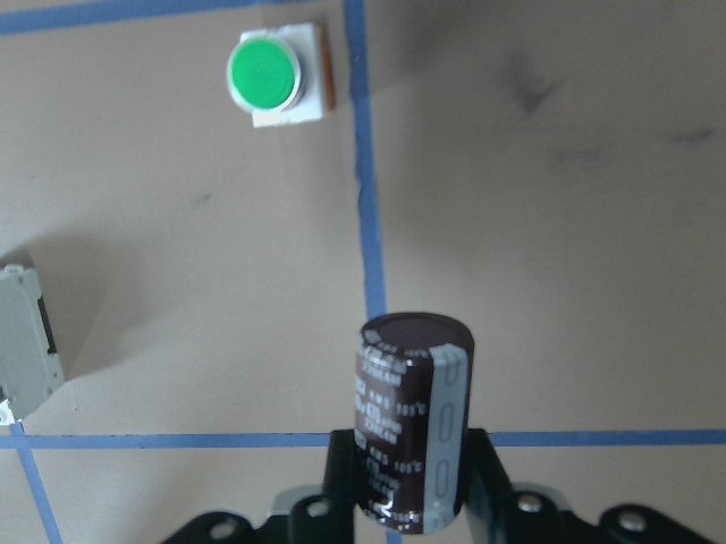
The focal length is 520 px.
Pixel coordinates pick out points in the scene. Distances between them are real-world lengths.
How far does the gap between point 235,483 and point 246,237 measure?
0.161 metres

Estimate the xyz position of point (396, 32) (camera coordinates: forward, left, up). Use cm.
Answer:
(23.8, -1.3, 10.8)

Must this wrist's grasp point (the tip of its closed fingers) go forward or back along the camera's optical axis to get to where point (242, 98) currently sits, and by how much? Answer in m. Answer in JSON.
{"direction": "forward", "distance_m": 0.034}

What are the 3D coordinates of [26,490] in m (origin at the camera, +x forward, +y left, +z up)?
(0.351, 0.230, -0.148)

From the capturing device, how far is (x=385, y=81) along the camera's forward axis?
0.804ft

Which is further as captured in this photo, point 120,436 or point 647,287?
point 120,436

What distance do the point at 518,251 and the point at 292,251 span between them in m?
0.116

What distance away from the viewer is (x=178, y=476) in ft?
1.092

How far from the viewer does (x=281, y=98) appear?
19.3cm

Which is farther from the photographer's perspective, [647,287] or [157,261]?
[157,261]

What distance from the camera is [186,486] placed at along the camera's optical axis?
33.5 centimetres

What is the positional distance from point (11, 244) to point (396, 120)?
0.225m

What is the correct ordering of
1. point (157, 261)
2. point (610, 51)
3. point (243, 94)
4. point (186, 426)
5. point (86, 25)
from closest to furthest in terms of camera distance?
1. point (243, 94)
2. point (610, 51)
3. point (86, 25)
4. point (157, 261)
5. point (186, 426)

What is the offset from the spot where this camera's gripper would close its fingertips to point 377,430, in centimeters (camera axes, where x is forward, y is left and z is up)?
(-3.1, 1.0, 1.9)

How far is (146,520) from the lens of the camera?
34.8cm

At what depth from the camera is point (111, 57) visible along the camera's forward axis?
25.5 cm

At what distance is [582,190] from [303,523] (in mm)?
205

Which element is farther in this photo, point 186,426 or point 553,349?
point 186,426

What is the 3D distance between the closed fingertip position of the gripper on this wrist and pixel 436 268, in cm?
12.8

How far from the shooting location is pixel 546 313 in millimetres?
272

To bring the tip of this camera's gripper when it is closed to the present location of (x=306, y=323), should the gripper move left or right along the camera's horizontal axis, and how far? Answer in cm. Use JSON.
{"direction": "left", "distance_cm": 4.5}

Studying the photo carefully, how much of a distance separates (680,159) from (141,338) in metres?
0.297

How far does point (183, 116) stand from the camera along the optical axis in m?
0.260

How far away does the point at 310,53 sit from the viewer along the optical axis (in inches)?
8.29

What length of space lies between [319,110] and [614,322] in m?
0.182

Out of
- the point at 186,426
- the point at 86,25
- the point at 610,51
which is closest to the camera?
the point at 610,51

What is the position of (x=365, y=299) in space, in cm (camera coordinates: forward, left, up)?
(28.1, 0.1, -1.5)
